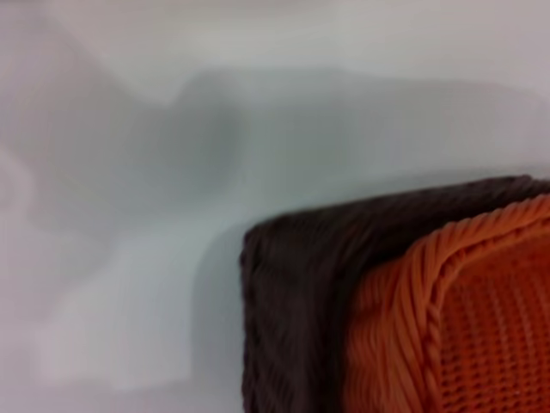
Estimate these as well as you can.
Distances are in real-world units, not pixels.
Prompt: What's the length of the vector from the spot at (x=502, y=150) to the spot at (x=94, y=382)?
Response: Close to 29.5 centimetres.

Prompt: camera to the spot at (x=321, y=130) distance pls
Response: Its depth is about 28.4 centimetres.

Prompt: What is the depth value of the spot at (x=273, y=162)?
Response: Around 27.3 centimetres.

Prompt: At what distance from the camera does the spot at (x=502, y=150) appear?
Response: Looks like 36.4 centimetres.

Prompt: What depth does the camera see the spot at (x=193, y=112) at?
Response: About 24.4 centimetres from the camera.

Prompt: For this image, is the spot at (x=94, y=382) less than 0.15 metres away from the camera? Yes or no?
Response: No

